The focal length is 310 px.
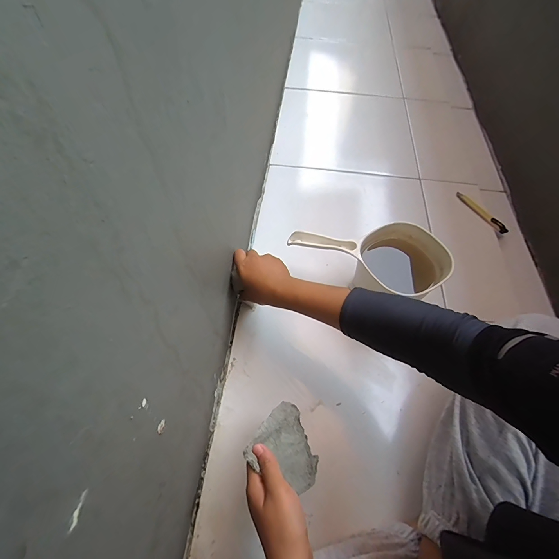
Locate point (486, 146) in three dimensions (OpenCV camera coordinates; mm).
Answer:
(616, -395, 907)

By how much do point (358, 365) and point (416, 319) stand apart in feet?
0.799

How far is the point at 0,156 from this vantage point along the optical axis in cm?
10.1

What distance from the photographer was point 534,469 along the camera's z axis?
0.324m

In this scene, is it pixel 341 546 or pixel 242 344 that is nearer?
pixel 341 546

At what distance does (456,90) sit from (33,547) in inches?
56.17

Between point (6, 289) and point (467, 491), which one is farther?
point (467, 491)

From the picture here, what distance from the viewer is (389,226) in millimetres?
560

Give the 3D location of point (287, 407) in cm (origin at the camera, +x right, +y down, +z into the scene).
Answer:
(1.0, 16.7, 39.8)

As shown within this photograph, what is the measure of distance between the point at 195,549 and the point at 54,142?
492mm

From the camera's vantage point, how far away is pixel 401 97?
3.290 ft

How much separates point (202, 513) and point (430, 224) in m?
0.711

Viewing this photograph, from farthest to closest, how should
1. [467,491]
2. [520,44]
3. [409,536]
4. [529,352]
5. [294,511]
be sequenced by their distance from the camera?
1. [520,44]
2. [409,536]
3. [467,491]
4. [294,511]
5. [529,352]

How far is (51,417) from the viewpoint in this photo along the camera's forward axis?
0.135 metres

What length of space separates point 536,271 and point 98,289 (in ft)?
2.713

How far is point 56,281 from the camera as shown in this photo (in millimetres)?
131

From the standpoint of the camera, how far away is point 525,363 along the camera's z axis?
0.230 m

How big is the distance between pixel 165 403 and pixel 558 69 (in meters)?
1.084

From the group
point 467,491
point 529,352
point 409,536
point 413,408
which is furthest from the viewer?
point 413,408

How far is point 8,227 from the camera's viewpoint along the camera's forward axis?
0.107m

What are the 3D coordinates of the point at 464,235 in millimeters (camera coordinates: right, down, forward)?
(424, -101, 698)

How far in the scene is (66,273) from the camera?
0.137 m

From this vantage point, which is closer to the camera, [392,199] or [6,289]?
[6,289]
